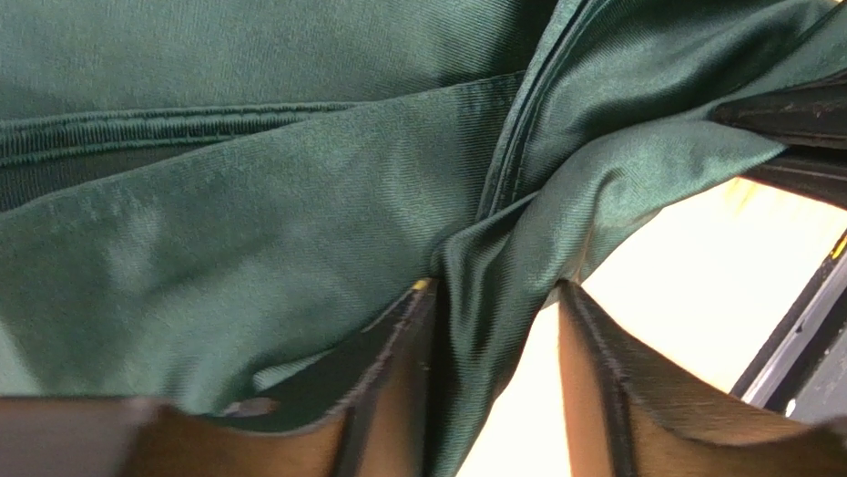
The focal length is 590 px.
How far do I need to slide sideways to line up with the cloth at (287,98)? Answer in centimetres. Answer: For the cloth: 4.7 centimetres left.
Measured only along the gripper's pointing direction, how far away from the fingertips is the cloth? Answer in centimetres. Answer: 2.5 centimetres along the approach axis.
